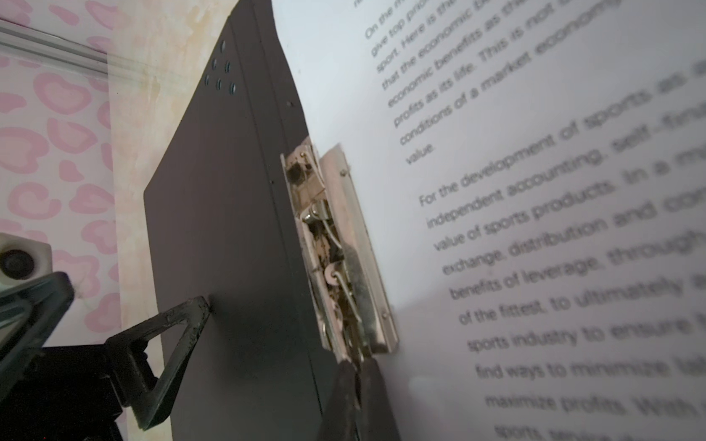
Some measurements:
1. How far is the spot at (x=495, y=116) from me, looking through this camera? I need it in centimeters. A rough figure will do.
roughly 7 cm
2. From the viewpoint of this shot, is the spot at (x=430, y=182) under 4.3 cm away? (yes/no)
no
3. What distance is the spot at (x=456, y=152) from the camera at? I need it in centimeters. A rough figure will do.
roughly 8 cm
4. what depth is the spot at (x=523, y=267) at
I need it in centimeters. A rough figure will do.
roughly 7 cm
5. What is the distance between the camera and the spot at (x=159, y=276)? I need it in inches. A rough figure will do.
roughly 11 in
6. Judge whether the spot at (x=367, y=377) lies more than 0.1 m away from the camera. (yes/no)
no
